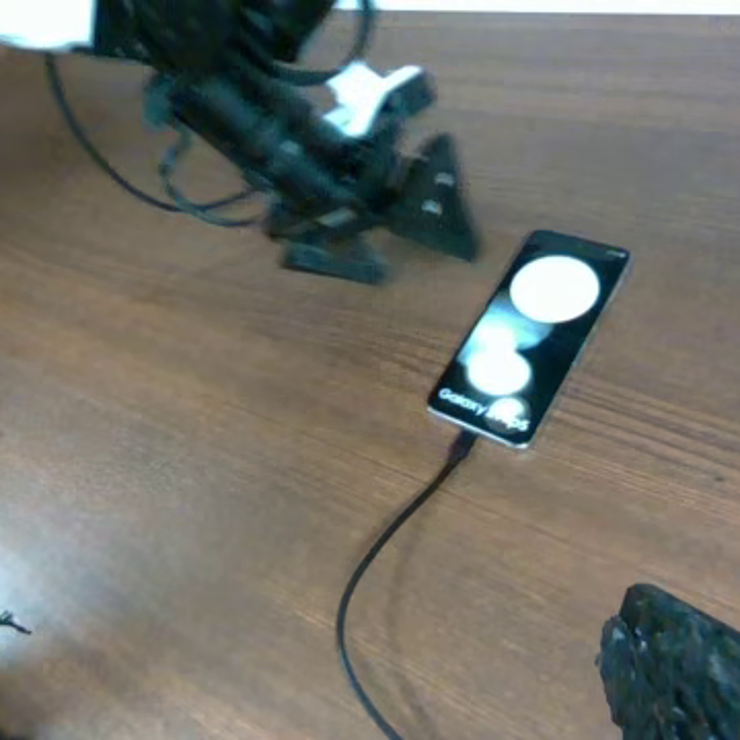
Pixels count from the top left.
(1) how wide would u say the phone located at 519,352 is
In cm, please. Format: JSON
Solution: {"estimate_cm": 7.0}
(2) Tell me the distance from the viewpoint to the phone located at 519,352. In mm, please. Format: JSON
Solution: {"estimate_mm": 439}
